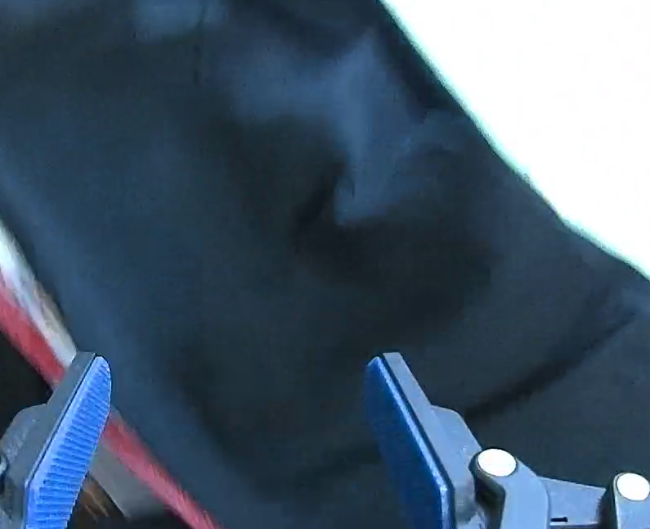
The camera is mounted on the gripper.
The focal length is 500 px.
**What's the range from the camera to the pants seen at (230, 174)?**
19.6 cm

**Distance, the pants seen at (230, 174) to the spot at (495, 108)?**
13.1 cm

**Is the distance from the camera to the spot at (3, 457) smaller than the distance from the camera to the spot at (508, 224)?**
yes

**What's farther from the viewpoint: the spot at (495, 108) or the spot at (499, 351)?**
the spot at (495, 108)

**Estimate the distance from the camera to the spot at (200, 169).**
19.7 cm

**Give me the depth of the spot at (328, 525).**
15.4 cm

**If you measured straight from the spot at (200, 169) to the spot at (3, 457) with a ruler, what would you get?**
14.9 cm

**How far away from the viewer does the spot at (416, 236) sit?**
18.3 cm

